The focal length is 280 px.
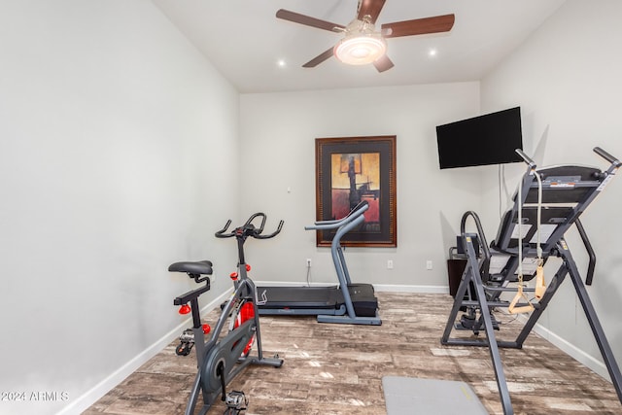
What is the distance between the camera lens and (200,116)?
3.21 m

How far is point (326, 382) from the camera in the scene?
1994 mm

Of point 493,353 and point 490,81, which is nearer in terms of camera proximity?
point 493,353

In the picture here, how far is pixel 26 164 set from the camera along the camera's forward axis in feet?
4.74

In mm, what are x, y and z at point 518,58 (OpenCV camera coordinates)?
(2279, -1633, 3096)

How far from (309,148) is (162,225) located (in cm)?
242

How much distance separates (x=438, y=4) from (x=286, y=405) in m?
3.24

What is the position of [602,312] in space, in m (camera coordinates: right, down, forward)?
(2.18, 0.78, 2.11)

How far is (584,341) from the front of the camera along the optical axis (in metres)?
2.24

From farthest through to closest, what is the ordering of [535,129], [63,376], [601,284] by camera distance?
1. [535,129]
2. [601,284]
3. [63,376]

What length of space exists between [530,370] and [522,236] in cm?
110

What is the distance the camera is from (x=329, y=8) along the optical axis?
2424 mm

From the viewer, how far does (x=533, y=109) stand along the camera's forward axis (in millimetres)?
2865

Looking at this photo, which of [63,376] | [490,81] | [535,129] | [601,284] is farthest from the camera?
[490,81]

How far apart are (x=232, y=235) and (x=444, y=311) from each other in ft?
8.69

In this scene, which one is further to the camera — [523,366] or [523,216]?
[523,366]

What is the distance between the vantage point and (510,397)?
72.6 inches

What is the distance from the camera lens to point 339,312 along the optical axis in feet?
10.3

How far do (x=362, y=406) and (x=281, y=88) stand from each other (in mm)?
3936

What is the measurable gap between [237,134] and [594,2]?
3957 mm

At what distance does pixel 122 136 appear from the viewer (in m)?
2.09

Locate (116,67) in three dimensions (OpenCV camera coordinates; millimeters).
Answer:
(-1396, -1003, 2020)

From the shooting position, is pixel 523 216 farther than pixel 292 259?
No
